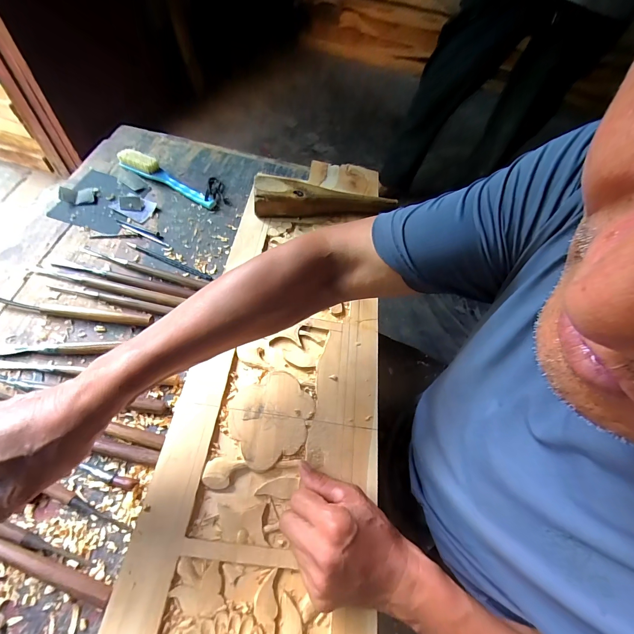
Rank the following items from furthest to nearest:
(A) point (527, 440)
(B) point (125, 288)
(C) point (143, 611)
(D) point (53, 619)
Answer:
(B) point (125, 288)
(D) point (53, 619)
(C) point (143, 611)
(A) point (527, 440)

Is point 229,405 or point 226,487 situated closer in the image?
point 226,487

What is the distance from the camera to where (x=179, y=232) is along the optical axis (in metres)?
0.582

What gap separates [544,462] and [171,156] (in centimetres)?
80.5

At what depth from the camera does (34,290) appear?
477 mm

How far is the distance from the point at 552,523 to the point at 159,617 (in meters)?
0.344

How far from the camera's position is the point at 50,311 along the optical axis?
0.454 m

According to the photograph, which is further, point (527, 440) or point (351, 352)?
point (351, 352)

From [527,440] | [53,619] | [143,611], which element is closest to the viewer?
[527,440]

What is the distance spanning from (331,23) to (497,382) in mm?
2740

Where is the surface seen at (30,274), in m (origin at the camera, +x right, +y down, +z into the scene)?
(-0.454, -0.067, 0.487)

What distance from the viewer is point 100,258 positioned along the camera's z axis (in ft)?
1.720

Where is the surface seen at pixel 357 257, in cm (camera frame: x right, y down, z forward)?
(3.9, -5.7, 29.2)

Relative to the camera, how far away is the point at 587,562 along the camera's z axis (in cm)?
18.5

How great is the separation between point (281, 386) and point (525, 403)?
0.891ft

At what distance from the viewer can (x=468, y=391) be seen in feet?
1.011

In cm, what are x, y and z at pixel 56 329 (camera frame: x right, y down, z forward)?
(-38.5, 1.8, 45.4)

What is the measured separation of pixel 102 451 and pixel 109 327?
0.593 ft

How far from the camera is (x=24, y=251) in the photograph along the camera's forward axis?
50.5 cm

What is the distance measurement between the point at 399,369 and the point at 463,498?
0.989 ft

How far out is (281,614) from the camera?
0.991 ft

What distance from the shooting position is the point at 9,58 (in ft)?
2.858
